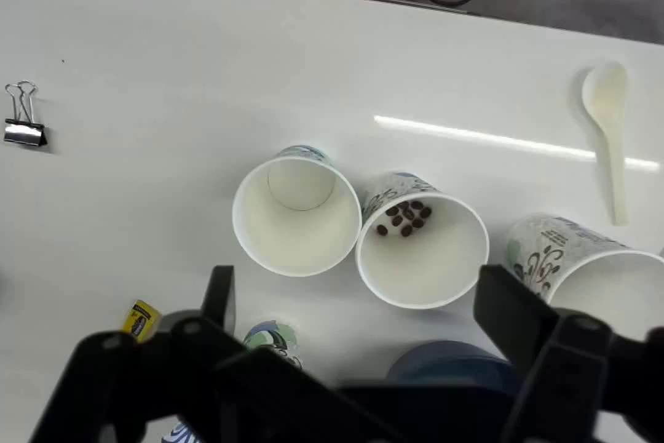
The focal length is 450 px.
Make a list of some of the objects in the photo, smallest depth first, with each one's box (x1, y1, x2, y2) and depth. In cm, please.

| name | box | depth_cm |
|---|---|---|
| white paper cup | [505, 214, 664, 340] | 31.4 |
| white paper cup | [356, 173, 489, 309] | 35.7 |
| white plastic spoon | [582, 62, 628, 226] | 35.9 |
| black binder clip | [4, 81, 47, 147] | 40.5 |
| white paper cup | [232, 146, 361, 277] | 42.2 |
| dark blue bowl | [387, 341, 520, 396] | 46.5 |

